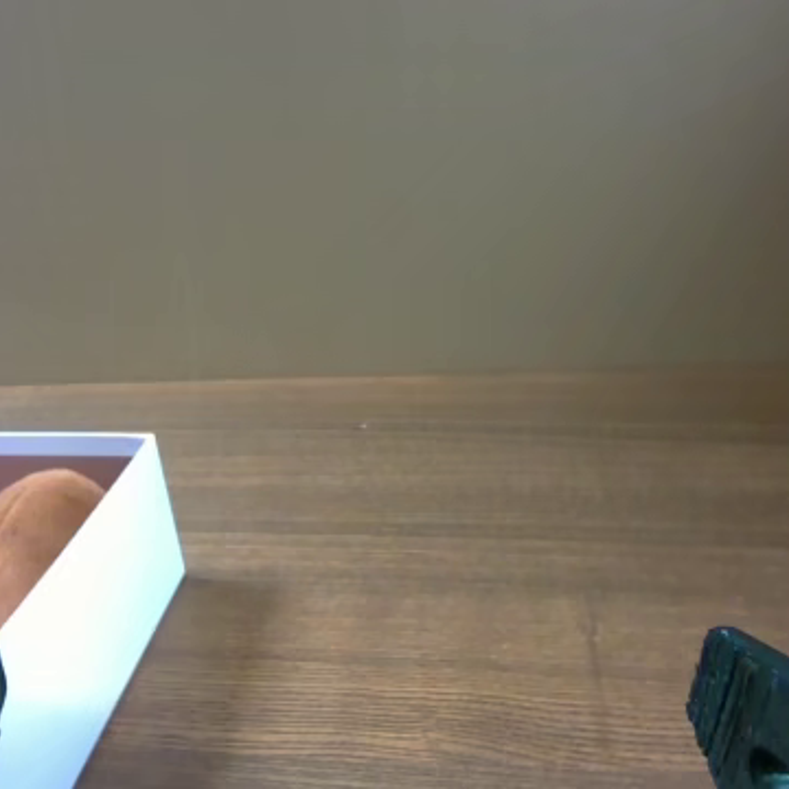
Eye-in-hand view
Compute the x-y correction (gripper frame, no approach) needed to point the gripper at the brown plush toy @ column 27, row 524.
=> Move 14.6 cm left and 11.0 cm down.
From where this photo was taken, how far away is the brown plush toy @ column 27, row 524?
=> 30.9 cm or so.
